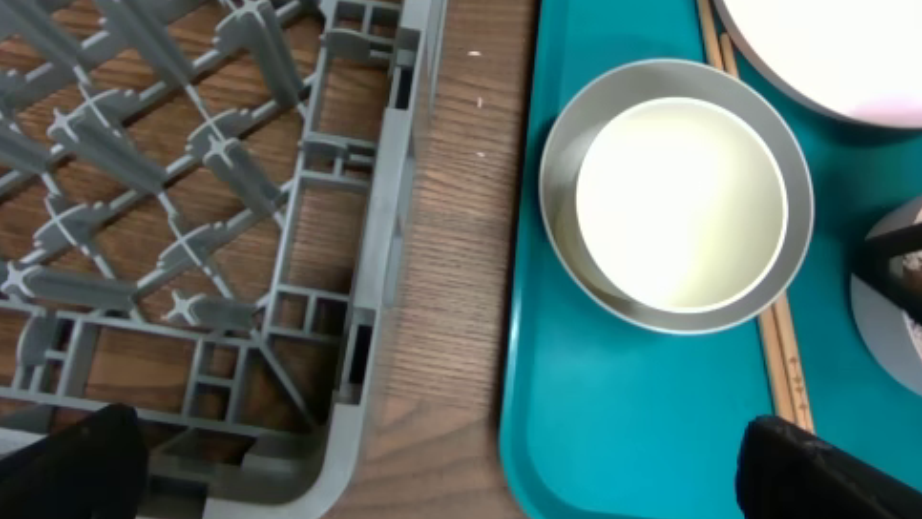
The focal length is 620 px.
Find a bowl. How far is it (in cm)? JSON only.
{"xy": [678, 210], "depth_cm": 22.0}
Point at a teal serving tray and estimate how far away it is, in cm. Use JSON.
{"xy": [630, 401], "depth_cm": 29.3}
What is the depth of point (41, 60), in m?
0.30
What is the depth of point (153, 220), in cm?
28.8
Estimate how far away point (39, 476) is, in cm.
7.1
